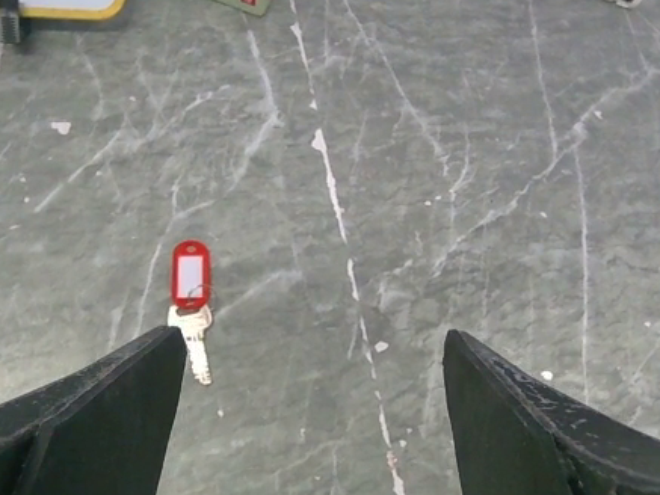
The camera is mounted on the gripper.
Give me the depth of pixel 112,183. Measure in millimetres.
389

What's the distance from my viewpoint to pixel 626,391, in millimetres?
384

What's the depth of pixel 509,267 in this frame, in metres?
0.417

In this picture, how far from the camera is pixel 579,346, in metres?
0.395

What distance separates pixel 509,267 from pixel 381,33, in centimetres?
23.9

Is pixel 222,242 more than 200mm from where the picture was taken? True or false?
True

